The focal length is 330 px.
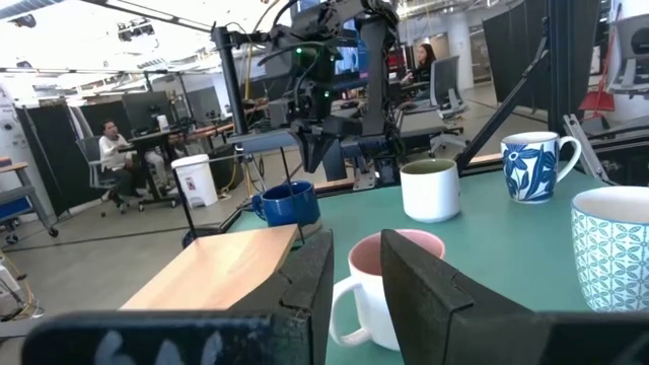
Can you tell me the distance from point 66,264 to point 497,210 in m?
3.97

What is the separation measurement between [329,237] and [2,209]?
16.330 feet

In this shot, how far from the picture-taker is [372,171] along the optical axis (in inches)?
34.47

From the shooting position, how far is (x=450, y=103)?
3.76 meters

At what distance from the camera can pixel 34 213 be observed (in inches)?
162.10

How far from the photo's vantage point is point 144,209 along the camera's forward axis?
4.55 m

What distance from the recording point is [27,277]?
3.09m

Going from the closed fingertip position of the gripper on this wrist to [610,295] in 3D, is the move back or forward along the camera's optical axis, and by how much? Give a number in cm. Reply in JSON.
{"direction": "forward", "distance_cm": 18.3}

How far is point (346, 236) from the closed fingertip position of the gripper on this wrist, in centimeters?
46.9

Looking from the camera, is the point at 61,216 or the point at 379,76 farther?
the point at 61,216

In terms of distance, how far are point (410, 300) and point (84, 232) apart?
5072mm

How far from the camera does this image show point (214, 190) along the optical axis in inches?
166.61

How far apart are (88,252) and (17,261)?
0.97 meters

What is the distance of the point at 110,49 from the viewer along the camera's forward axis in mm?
4960

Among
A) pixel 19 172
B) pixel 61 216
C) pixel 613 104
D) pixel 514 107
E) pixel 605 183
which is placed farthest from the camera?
pixel 61 216

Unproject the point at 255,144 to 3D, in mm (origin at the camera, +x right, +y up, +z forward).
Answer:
(-276, 158, 1253)

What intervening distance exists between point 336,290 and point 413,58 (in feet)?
14.98

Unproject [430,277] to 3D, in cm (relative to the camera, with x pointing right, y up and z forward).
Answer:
(2.3, -2.0, 7.2)

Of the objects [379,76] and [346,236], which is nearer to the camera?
[346,236]

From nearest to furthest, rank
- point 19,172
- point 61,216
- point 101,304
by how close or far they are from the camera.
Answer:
1. point 101,304
2. point 19,172
3. point 61,216

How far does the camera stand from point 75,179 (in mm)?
4743

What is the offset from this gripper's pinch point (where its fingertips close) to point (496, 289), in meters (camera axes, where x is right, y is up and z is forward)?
(0.181, -0.098, 0.260)

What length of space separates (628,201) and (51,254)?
469.4 centimetres

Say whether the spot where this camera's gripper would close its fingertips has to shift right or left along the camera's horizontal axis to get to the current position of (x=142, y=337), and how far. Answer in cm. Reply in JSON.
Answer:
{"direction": "left", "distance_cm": 3.0}

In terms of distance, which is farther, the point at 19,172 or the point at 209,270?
the point at 19,172

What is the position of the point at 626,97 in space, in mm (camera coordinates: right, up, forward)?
(3027, 892, 3295)

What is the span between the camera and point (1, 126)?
4.22 m
